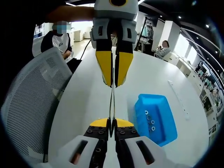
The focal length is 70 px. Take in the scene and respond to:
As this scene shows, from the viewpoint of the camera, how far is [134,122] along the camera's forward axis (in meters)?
0.20

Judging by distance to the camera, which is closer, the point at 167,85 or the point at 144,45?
the point at 167,85

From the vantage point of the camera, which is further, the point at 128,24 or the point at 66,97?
the point at 66,97

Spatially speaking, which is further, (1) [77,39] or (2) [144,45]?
(1) [77,39]

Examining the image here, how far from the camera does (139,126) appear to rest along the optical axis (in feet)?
0.59

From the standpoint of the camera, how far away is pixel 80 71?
33.2 cm

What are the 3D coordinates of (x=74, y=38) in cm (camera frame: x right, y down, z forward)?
(-206.4, -254.9, 300.4)

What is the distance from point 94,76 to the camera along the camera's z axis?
1.041 feet

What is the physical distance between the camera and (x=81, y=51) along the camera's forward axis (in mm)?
2260

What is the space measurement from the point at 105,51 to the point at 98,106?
0.18 metres

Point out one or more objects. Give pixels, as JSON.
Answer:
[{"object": "tweezers", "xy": [110, 105]}]

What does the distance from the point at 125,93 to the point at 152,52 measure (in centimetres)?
236.0

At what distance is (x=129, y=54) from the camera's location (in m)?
0.09

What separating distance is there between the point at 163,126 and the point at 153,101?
10.5cm

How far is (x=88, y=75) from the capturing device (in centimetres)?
31.6

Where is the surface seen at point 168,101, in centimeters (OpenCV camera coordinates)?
(27.3, 7.9, 27.9)

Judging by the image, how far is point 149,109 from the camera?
0.24 metres

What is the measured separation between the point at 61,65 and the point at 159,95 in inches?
15.72
